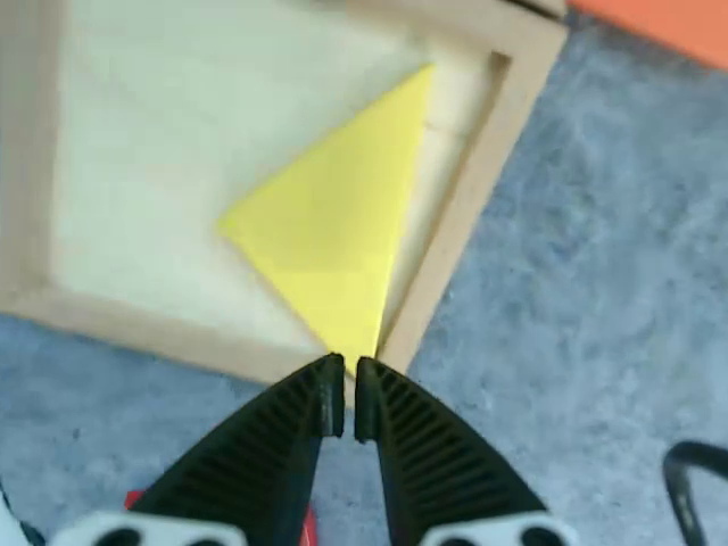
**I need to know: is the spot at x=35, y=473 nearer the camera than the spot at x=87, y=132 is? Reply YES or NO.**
NO

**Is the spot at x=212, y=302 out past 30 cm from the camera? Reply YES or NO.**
NO

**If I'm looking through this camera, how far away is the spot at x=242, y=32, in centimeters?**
11.6 cm

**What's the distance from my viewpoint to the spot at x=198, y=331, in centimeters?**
15.5 cm

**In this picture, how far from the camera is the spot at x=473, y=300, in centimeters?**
15.3 cm

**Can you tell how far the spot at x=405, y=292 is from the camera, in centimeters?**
14.5 cm

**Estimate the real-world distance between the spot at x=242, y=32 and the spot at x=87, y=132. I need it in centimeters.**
4.7 cm

